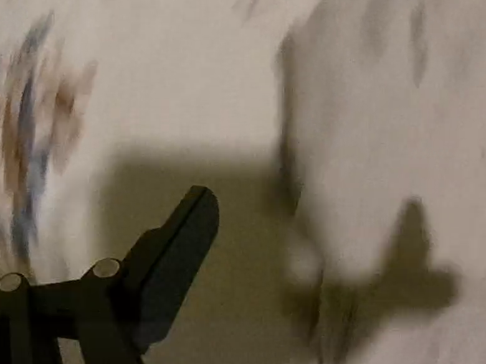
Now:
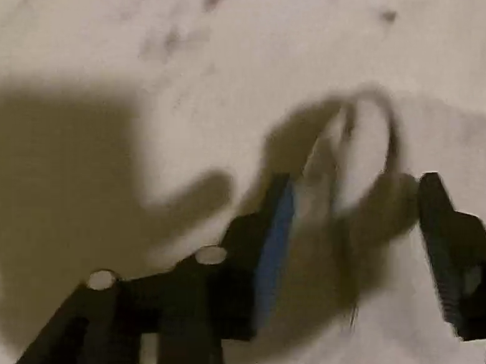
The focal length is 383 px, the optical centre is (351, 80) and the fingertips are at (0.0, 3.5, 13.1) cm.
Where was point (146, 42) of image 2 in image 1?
[234, 20]
